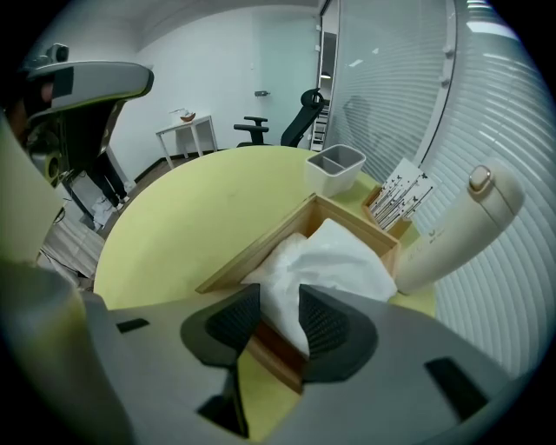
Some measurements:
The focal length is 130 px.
How far off is the box at (x=260, y=247) from point (x=177, y=253)?
Answer:
Approx. 0.175 m.
Point (x=229, y=102) is it farther from camera than the box at (x=260, y=247)?
Answer:
Yes.
Give me the range from the camera to point (x=237, y=221).
Answer:
Approx. 0.244 m.
What's the straight distance from point (x=309, y=130) over to point (x=169, y=151)?
Answer:
Approx. 2.888 m.
